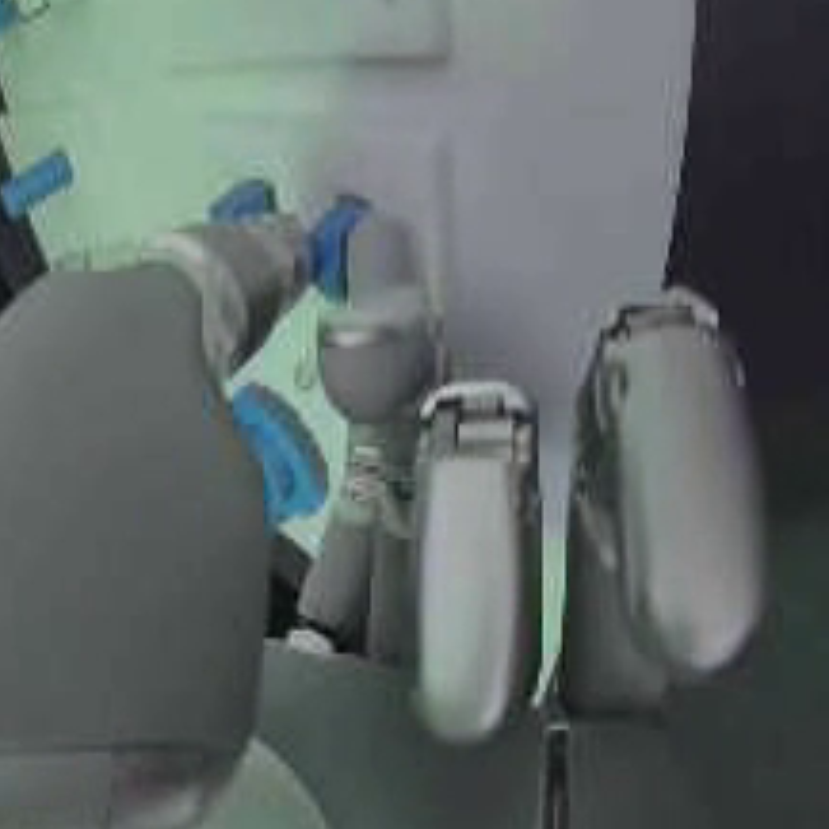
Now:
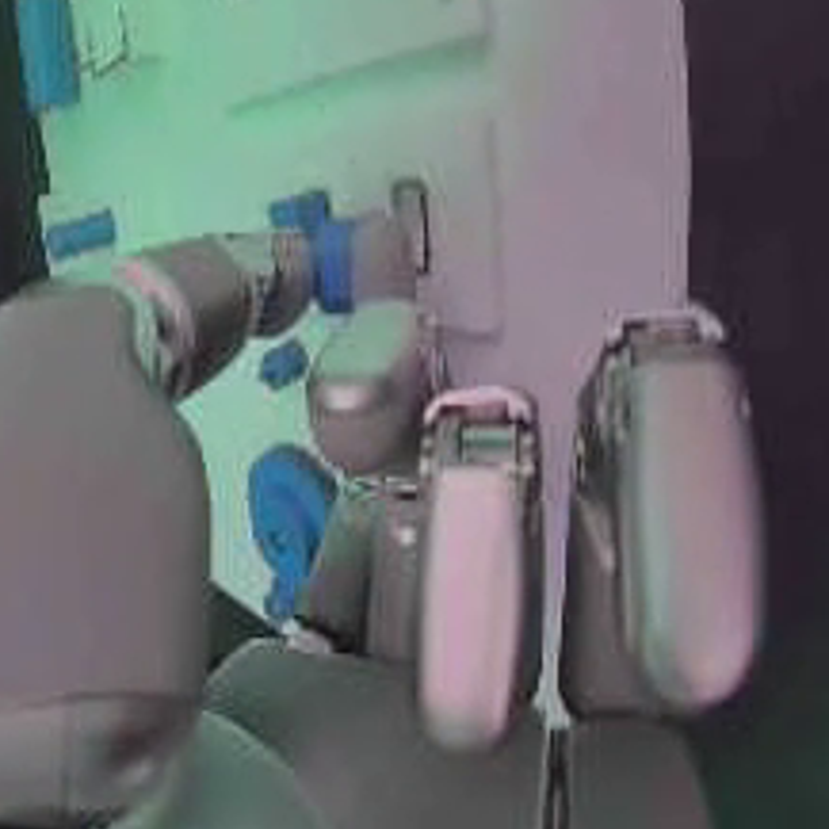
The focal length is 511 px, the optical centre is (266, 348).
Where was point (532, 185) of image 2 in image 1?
[494, 215]
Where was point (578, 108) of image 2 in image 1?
[552, 144]
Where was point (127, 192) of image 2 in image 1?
[77, 138]
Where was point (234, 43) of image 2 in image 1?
[158, 4]
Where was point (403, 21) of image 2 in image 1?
[341, 12]
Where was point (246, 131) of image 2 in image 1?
[184, 95]
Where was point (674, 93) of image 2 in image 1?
[671, 154]
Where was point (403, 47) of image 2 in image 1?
[342, 45]
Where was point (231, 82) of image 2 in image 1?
[160, 44]
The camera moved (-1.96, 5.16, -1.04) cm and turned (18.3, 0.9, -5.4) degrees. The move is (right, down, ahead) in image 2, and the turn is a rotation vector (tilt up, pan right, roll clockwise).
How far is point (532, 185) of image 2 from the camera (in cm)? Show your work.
Match in image 1: (494, 215)
Lens distortion: too large to triangulate
Estimated depth ≈ 12.5 cm
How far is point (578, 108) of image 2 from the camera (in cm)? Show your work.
Match in image 1: (552, 144)
Lens distortion: too large to triangulate
Estimated depth ≈ 11.0 cm
